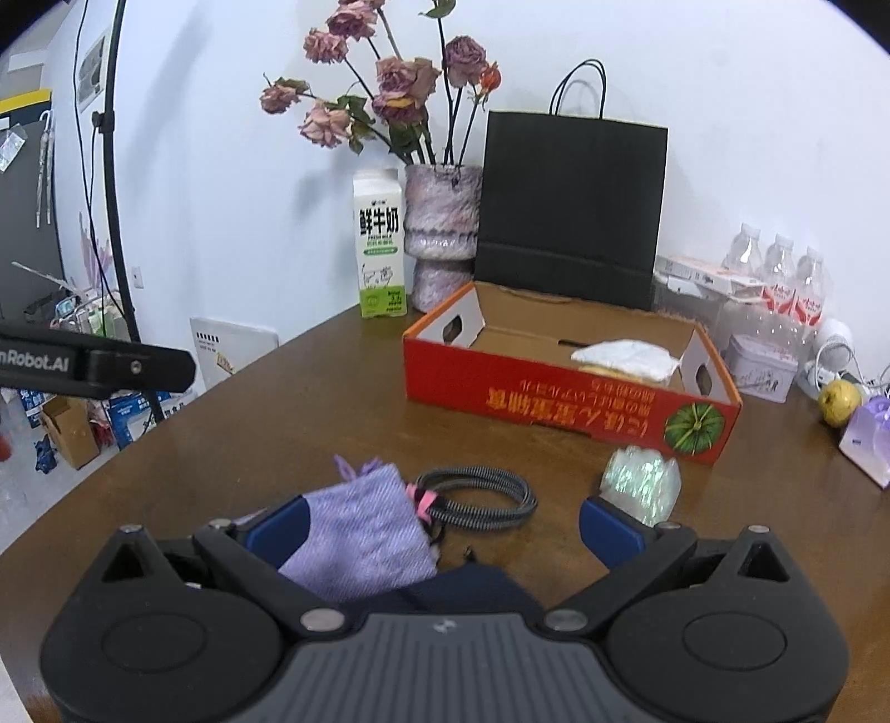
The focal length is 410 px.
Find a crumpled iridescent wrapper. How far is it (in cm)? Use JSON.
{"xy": [640, 479], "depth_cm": 25.7}
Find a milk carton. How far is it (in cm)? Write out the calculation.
Location: (381, 251)
Edge pixels: (355, 244), (403, 242)
Span in pixels = √((403 − 355)² + (244 − 242)²) = 48 px
True span ≈ 7.1 cm
Depth = focal length × true span ÷ span in pixels = 410 × 7.1 ÷ 48 = 60.6 cm
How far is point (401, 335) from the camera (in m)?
0.580
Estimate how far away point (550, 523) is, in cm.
28.6
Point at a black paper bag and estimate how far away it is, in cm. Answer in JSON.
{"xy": [573, 212], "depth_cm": 49.0}
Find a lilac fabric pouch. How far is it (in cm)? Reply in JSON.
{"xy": [365, 534], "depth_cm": 20.9}
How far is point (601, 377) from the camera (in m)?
0.337
